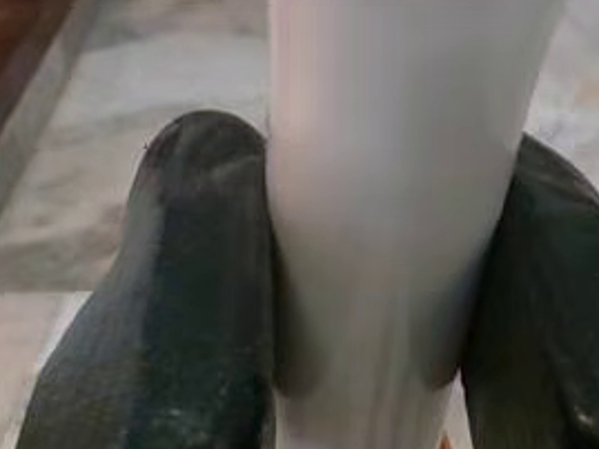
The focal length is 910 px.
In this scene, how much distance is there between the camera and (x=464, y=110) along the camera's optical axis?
2.56 inches

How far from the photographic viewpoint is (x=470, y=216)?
75mm

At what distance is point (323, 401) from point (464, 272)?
2.1cm

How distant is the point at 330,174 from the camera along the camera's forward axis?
0.07 m

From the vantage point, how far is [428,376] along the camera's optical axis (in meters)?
0.09

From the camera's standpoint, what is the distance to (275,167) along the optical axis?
0.08 metres

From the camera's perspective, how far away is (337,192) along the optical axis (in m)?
0.07

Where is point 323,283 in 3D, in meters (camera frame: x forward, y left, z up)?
(0.078, -0.002, -0.005)

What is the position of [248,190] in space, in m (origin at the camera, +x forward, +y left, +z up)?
(0.080, 0.004, 0.003)

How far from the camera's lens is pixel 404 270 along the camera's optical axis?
0.08 meters

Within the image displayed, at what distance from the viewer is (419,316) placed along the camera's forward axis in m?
0.08

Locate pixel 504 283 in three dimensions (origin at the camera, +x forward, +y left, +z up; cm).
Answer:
(7.8, -1.8, -0.5)

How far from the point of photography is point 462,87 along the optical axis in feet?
0.21
